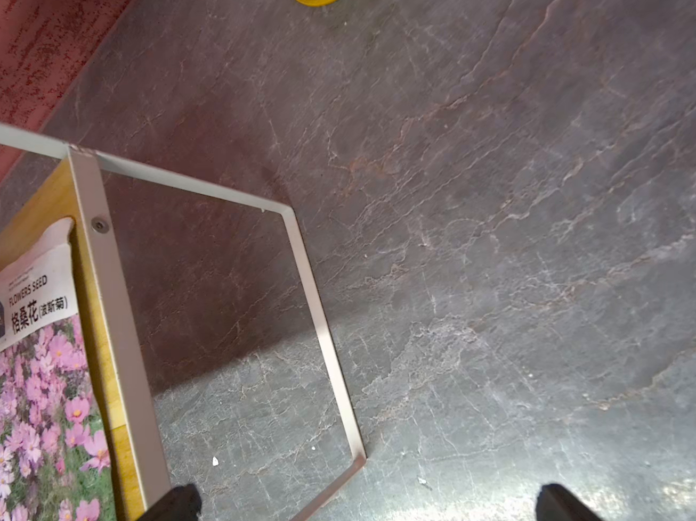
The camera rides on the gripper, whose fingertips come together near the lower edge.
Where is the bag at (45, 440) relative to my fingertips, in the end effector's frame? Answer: Left by 0.15 meters, then down by 0.04 meters, then forward by 0.06 meters.
